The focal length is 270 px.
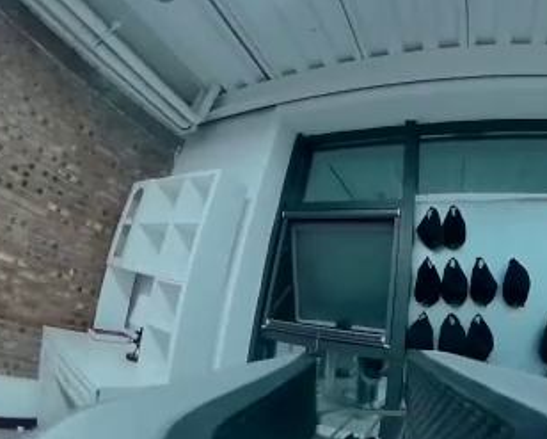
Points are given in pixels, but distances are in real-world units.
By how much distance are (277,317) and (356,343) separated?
25.15 inches

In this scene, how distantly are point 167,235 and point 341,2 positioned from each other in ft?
5.681

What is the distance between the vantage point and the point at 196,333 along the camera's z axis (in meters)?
1.420

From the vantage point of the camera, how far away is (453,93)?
1318 mm

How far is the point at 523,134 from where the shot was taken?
49.86 inches

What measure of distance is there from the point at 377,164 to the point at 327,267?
0.872 metres

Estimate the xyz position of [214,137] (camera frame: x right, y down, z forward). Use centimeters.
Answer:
(-54.8, -71.7, 244.6)

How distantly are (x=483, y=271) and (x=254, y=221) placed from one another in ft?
4.705

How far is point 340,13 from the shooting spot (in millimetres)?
1413

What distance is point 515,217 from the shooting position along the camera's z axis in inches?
44.57

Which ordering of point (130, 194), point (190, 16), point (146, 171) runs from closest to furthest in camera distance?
point (190, 16) < point (130, 194) < point (146, 171)

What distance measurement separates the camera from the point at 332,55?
1.739 m

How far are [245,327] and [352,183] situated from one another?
4.174 ft

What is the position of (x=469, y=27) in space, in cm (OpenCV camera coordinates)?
(109.3, -122.0, 112.1)

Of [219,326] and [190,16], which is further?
[190,16]

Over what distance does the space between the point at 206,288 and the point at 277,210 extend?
781mm

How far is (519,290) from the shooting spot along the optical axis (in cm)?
95.3

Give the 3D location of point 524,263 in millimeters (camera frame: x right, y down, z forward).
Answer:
(1349, 262, 1029)

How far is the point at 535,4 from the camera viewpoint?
0.769 metres

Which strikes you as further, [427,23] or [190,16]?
[190,16]

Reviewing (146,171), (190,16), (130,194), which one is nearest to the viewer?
(190,16)

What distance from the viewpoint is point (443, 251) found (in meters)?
1.337
